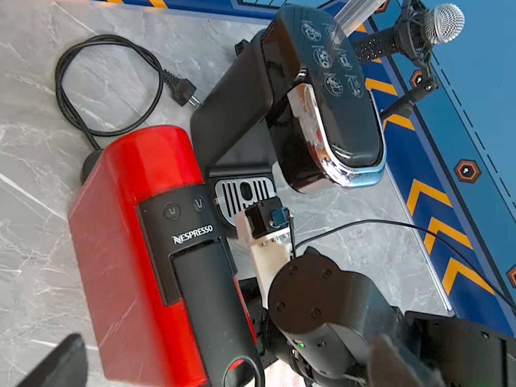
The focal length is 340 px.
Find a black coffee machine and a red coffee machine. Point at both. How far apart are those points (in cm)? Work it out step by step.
Black coffee machine: at (287, 109), depth ≈ 35.3 cm
Red coffee machine: at (175, 337), depth ≈ 23.7 cm
Offset in the image plane ≈ 18.9 cm
Depth offset = 35.3 - 23.7 = 11.6 cm
Total distance = √(offset in the image plane² + depth offset²) = √(18.9² + 11.6²) = 22.2 cm
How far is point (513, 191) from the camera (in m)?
0.614
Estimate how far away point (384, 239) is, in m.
0.645
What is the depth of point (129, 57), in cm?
53.8
